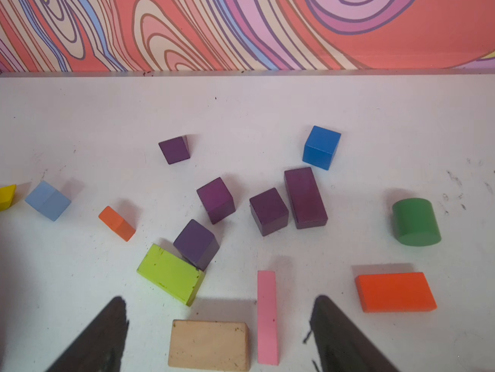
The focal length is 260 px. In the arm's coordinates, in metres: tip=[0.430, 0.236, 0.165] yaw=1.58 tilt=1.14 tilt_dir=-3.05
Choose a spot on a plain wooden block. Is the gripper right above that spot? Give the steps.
Plain wooden block: pixel (209, 344)
Spot straight below the gripper: (246, 347)
Offset right in the picture ≈ -0.028 m
Offset up in the picture ≈ 0.002 m
Picture right, in the arm's axes = (cos(yaw), sin(yaw)) = (cos(1.58), sin(1.58)) = (-0.009, 1.000)
Picture up, in the arm's axes = (-sin(yaw), cos(yaw)) = (-1.000, -0.009)
Move = offset right × picture right + offset up × picture up = -0.028 × (-0.009, 1.000) + 0.002 × (-1.000, -0.009) = (-0.002, -0.028) m
Target = tip + move = (0.430, 0.236) + (-0.002, -0.028) = (0.428, 0.208) m
Length of the move = √((-0.002)² + (-0.028)²) = 0.028 m
Lined up (within 0.02 m)? 0.028 ≥ 0.02, so no
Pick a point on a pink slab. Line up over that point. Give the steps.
Pink slab: pixel (267, 316)
Spot straight below the gripper: (246, 347)
Offset right in the picture ≈ 0.018 m
Offset up in the picture ≈ 0.019 m
Picture right, in the arm's axes = (cos(yaw), sin(yaw)) = (cos(1.58), sin(1.58)) = (-0.009, 1.000)
Picture up, in the arm's axes = (-sin(yaw), cos(yaw)) = (-1.000, -0.009)
Move = offset right × picture right + offset up × picture up = 0.018 × (-0.009, 1.000) + 0.019 × (-1.000, -0.009) = (-0.019, 0.018) m
Target = tip + move = (0.430, 0.236) + (-0.019, 0.018) = (0.411, 0.254) m
Length of the move = √((-0.019)² + 0.018²) = 0.026 m
Lined up to begin with (within 0.02 m)? 0.026 ≥ 0.02, so no
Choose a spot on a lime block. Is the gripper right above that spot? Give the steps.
Lime block: pixel (170, 273)
Spot straight below the gripper: (246, 347)
Offset right in the picture ≈ -0.071 m
Offset up in the picture ≈ 0.058 m
Picture right, in the arm's axes = (cos(yaw), sin(yaw)) = (cos(1.58), sin(1.58)) = (-0.009, 1.000)
Picture up, in the arm's axes = (-sin(yaw), cos(yaw)) = (-1.000, -0.009)
Move = offset right × picture right + offset up × picture up = -0.071 × (-0.009, 1.000) + 0.058 × (-1.000, -0.009) = (-0.057, -0.072) m
Target = tip + move = (0.430, 0.236) + (-0.057, -0.072) = (0.373, 0.164) m
Length of the move = √((-0.057)² + (-0.072)²) = 0.092 m
Lined up (within 0.02 m)? 0.092 ≥ 0.02, so no
